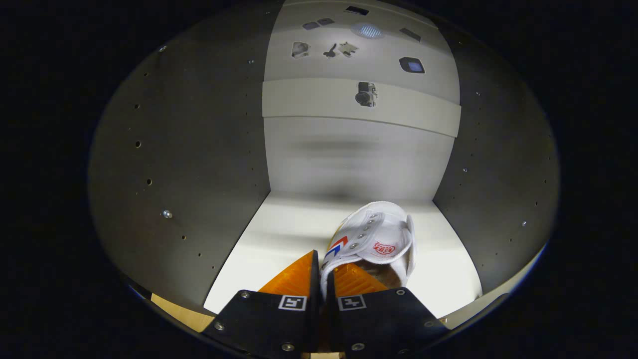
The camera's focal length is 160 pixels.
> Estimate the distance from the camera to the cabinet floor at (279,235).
It's about 21.1 cm away.
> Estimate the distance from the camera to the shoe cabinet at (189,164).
It's about 10.6 cm away.
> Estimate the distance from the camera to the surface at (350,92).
It's about 20.7 cm away.
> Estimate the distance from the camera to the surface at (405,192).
It's about 29.1 cm away.
